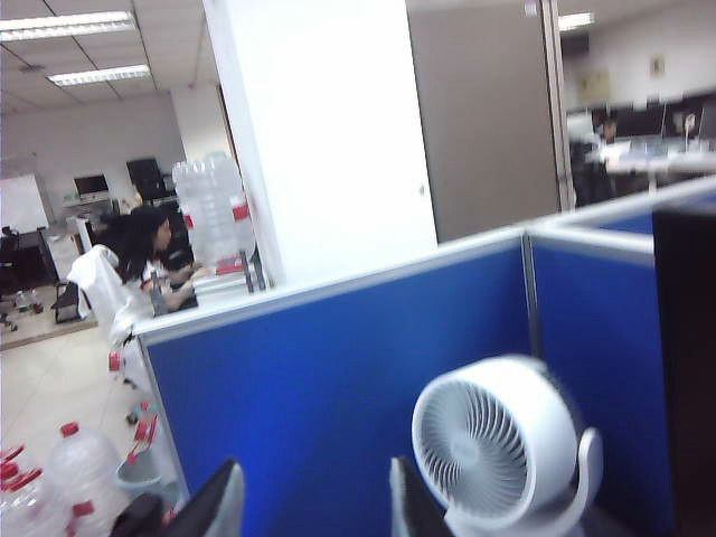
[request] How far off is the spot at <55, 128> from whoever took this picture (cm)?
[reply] About 526.1 centimetres
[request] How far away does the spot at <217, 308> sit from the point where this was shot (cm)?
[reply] About 65.2 centimetres
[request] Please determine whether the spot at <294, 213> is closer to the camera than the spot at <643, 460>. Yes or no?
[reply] No
